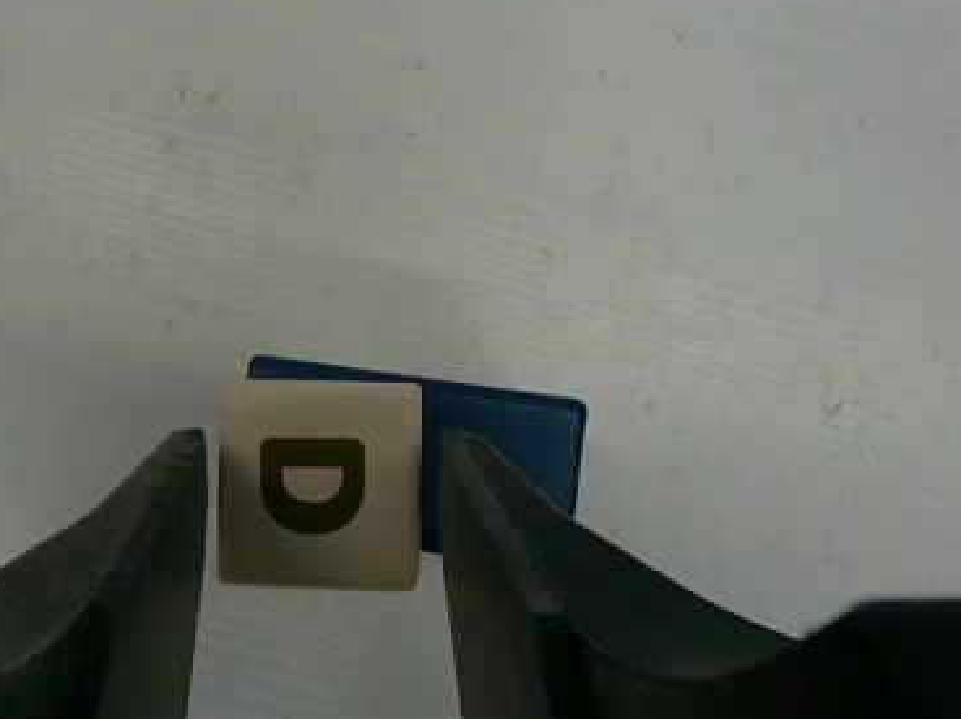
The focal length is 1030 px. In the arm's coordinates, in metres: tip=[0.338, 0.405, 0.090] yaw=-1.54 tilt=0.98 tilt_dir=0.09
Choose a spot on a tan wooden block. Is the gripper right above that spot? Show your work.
Tan wooden block: pixel (319, 483)
Where the gripper would land: (330, 438)
Gap right in the picture ≈ -0.001 m
Gap up in the picture ≈ -0.006 m
Picture right, in the arm's axes = (cos(yaw), sin(yaw)) = (cos(-1.54), sin(-1.54)) = (0.031, -1.000)
Picture up, in the arm's axes = (-sin(yaw), cos(yaw)) = (1.000, 0.031)
Move = gap right × picture right + gap up × picture up = -0.001 × (0.031, -1.000) + (-0.006) × (1.000, 0.031) = (-0.006, 0.001) m
Goal = tip + move = (0.338, 0.405) + (-0.006, 0.001) = (0.332, 0.406) m
Distance to move = √((-0.006)² + 0.001²) = 0.006 m
Lined up (within 0.02 m)? 0.006 < 0.02, so yes
